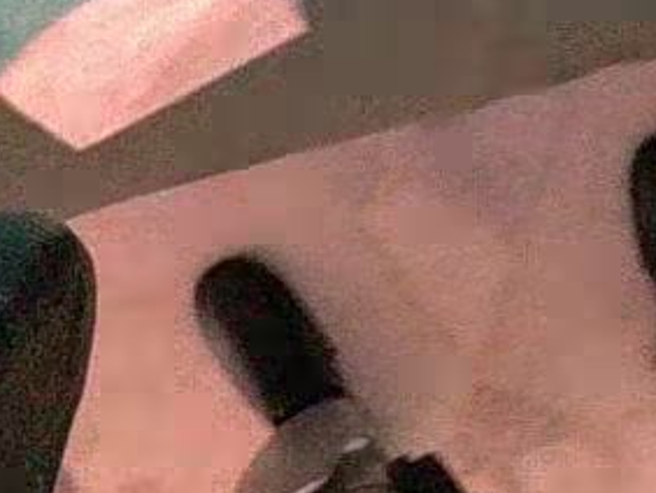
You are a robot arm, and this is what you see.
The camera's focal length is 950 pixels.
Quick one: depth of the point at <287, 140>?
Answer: Approximately 24.1 cm.
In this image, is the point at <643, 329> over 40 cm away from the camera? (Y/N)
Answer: Y.
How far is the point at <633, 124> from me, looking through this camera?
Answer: Roughly 66.8 cm from the viewpoint.
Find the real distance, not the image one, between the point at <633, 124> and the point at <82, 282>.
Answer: Just about 62.5 cm.
